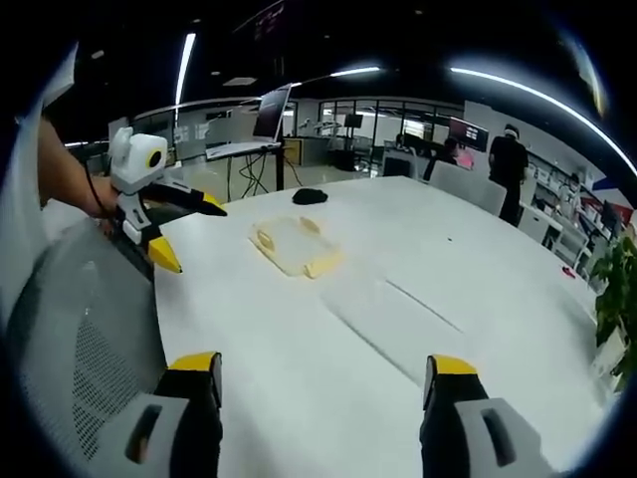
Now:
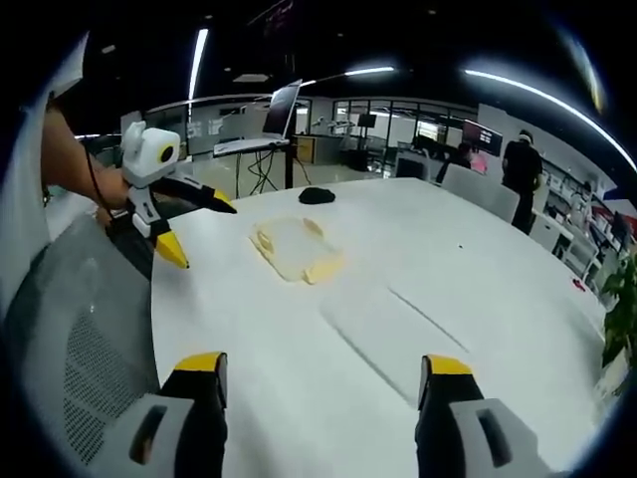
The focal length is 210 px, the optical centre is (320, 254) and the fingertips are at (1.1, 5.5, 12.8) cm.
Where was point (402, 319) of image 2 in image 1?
[402, 308]
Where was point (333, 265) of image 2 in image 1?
[331, 261]
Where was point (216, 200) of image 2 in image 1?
[206, 204]
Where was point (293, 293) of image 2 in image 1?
[295, 288]
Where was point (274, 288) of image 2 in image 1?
[276, 284]
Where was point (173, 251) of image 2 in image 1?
[166, 256]
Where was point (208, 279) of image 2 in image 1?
[206, 281]
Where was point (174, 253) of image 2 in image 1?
[167, 258]
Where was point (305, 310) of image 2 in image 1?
[307, 304]
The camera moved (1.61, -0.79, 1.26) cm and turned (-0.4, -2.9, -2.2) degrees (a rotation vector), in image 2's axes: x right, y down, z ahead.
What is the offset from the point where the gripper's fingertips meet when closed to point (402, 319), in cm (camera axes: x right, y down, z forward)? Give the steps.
Match in image 1: (402, 308)
Lens distortion: too large to triangulate
Estimated depth ≈ 24.7 cm
Right of the camera ≈ 10.6 cm
Down from the camera ≈ 8.3 cm
From the fingertips = (right, down, depth) - fingertips = (10.6, 8.3, 24.7) - (1.1, 5.5, 12.8) = (9.5, 2.8, 11.9) cm
Is that point where the fingertips would close? no
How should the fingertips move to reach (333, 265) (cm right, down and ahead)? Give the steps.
Match in image 1: (331, 261)
Lens distortion: small
Without the rotation = (331, 261) rotated by (0.4, 2.9, 2.2) degrees = (341, 260)
Shift in x = 341 - 333 = 8 px, too small to triangulate
Estimated depth ≈ 33.1 cm
Right of the camera = (x - centre x) · depth / focal length = (333 - 320) · 33.1 / 210 = 2.0 cm
Down from the camera = (y - centre y) · depth / focal length = (265 - 254) · 33.1 / 210 = 1.7 cm
From the fingertips = (right, down, depth) - fingertips = (2.0, 1.7, 33.1) - (1.1, 5.5, 12.8) = (0.9, -3.8, 20.3) cm
Is that point where the fingertips would close? no
